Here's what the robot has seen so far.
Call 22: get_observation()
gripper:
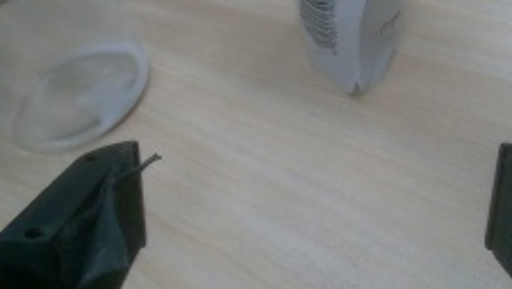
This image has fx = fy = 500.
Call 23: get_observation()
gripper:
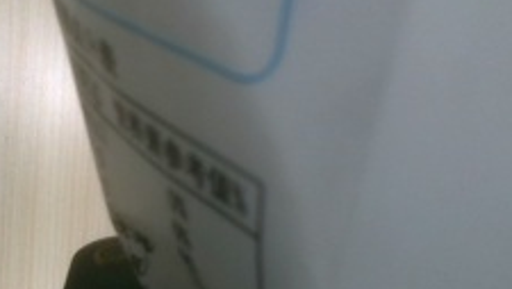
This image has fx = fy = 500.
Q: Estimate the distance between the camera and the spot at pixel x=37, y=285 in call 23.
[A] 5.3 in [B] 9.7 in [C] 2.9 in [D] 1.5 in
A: B
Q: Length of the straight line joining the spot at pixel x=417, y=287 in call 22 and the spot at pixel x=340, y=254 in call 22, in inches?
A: 1.1 in.
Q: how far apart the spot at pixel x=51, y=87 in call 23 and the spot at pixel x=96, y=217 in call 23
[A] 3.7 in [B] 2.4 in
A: A
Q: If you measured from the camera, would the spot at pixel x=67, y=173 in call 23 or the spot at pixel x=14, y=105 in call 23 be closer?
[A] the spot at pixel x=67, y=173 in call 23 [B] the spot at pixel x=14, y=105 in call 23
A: B
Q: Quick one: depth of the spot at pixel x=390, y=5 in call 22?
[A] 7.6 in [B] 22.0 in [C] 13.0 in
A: A
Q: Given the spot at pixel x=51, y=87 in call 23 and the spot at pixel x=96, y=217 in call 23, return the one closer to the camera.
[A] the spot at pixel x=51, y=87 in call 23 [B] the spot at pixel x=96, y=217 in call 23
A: A
